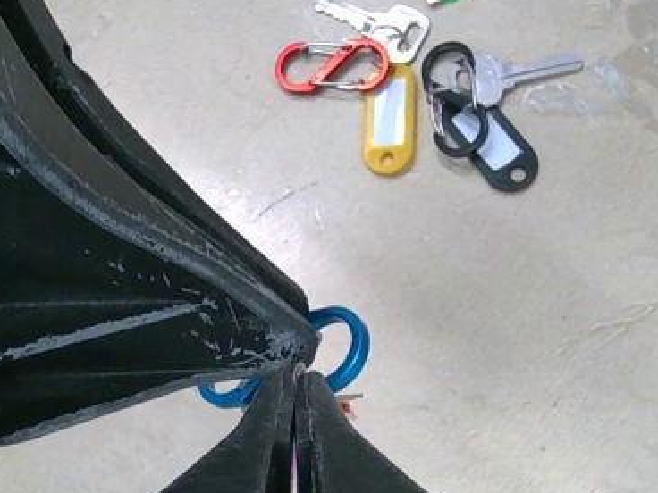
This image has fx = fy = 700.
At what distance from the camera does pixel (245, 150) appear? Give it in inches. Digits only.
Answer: 12.5
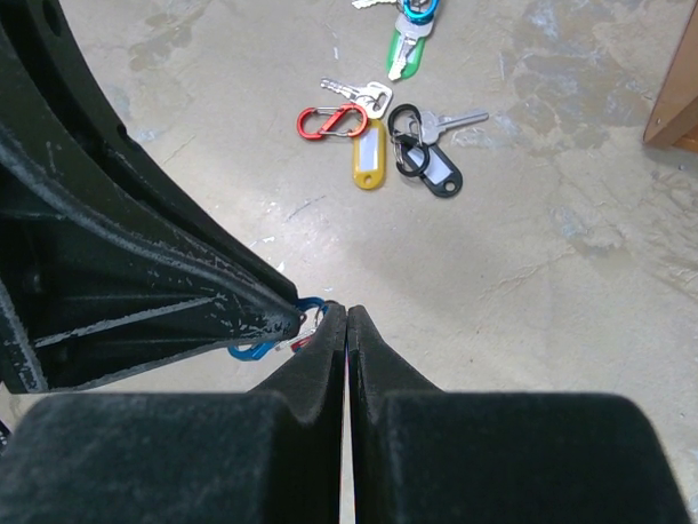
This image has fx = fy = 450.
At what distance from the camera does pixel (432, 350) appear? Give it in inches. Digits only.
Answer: 11.0
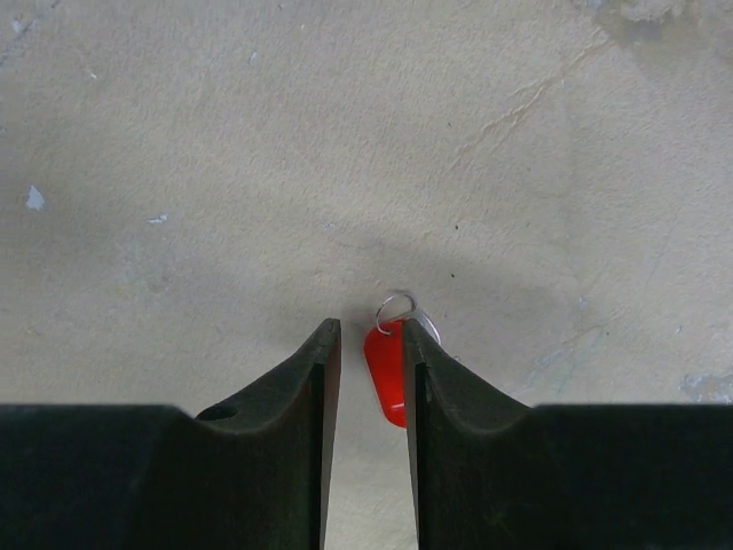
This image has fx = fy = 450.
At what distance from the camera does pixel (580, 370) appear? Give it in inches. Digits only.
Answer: 7.2
